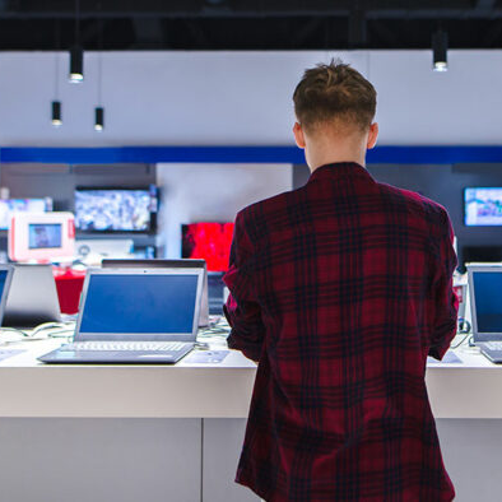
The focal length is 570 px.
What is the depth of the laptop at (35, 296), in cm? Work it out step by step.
Endpoints: (31, 264), (31, 328)
Real size: about 27.6 cm
Size in pixels = 328 - 264 = 64 px
Depth = focal length * real size / size in pixels = 570 * 27.6 / 64 = 245.8 cm
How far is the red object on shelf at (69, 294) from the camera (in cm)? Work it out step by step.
Endpoints: (69, 268), (63, 313)
Real size: about 36.8 cm
Size in pixels = sqrt((69 - 63)^2 + (313 - 268)^2) = 45 px
Depth = focal length * real size / size in pixels = 570 * 36.8 / 45 = 466.1 cm
